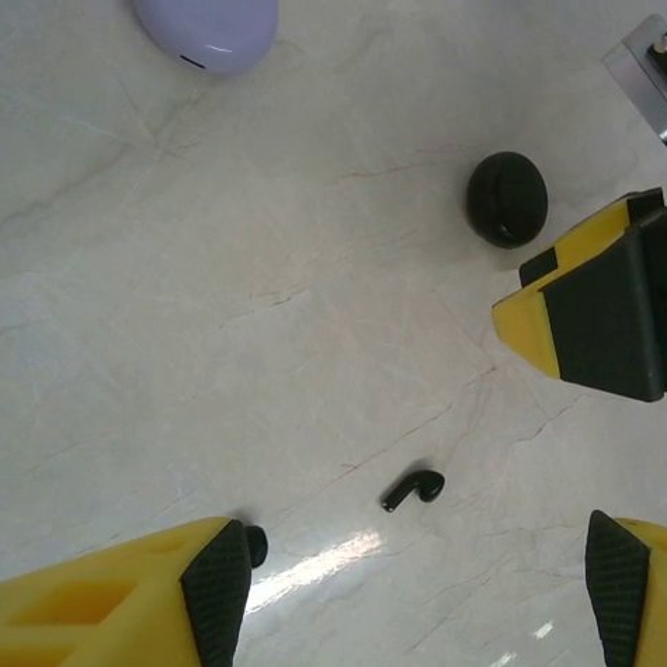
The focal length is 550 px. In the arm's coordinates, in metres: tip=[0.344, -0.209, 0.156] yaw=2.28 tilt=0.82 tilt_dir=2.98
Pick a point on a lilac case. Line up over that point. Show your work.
Lilac case: pixel (221, 35)
Going straight down, the gripper lands at: (178, 448)
Offset right in the picture ~ 0.006 m
Offset up in the picture ~ 0.144 m
Picture right, in the arm's axes = (cos(yaw), sin(yaw)) = (cos(2.28), sin(2.28)) = (-0.651, 0.759)
Picture up, in the arm's axes = (-sin(yaw), cos(yaw)) = (-0.759, -0.651)
Move = offset right * picture right + offset up * picture up = 0.006 * (-0.651, 0.759) + 0.144 * (-0.759, -0.651) = (-0.113, -0.089) m
New position = tip + move = (0.344, -0.209) + (-0.113, -0.089) = (0.231, -0.298) m
Distance to move = sqrt((-0.113)**2 + (-0.089)**2) = 0.144 m
Lined up before the move (within 0.02 m)? 0.144 >= 0.02, so no
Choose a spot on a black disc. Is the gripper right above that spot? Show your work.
Black disc: pixel (509, 190)
Going straight down, the gripper lands at: (178, 448)
Offset right in the picture ~ 0.154 m
Offset up in the picture ~ 0.117 m
Picture right, in the arm's axes = (cos(yaw), sin(yaw)) = (cos(2.28), sin(2.28)) = (-0.651, 0.759)
Picture up, in the arm's axes = (-sin(yaw), cos(yaw)) = (-0.759, -0.651)
Move = offset right * picture right + offset up * picture up = 0.154 * (-0.651, 0.759) + 0.117 * (-0.759, -0.651) = (-0.189, 0.041) m
New position = tip + move = (0.344, -0.209) + (-0.189, 0.041) = (0.155, -0.168) m
Distance to move = sqrt((-0.189)**2 + 0.041**2) = 0.193 m
Lined up (within 0.02 m)? 0.193 >= 0.02, so no
